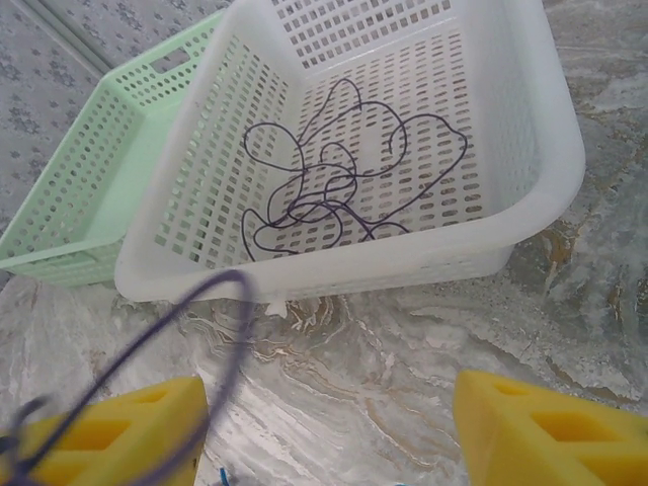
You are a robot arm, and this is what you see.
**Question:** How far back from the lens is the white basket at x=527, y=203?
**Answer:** Approximately 0.142 m.

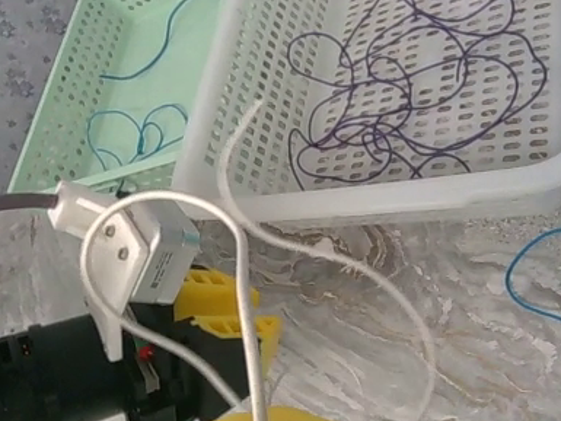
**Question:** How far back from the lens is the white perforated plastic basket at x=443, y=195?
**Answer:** Approximately 0.270 m.

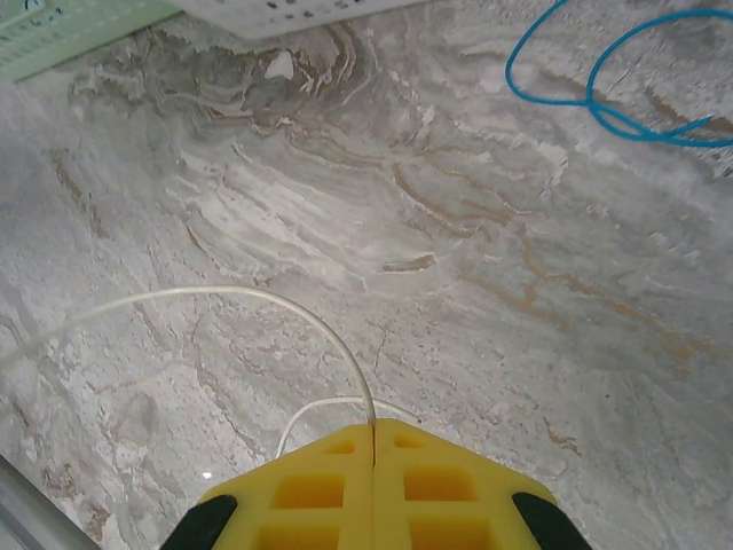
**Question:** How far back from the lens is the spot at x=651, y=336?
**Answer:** Approximately 0.151 m.

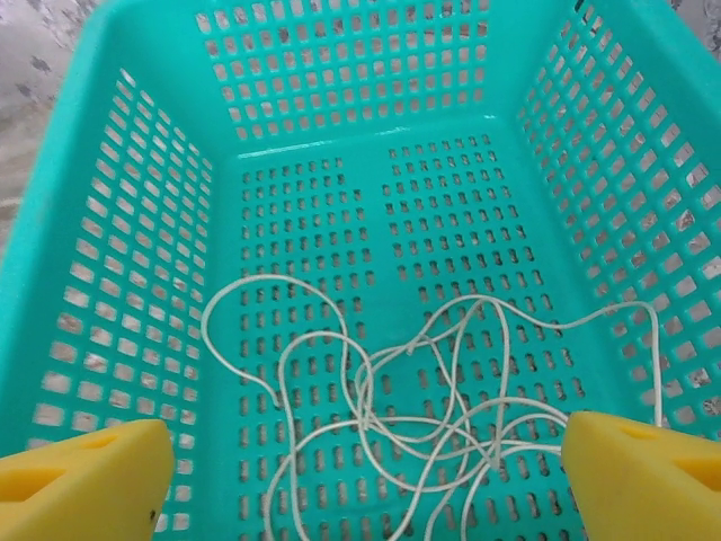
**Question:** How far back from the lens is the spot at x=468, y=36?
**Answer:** Approximately 0.261 m.

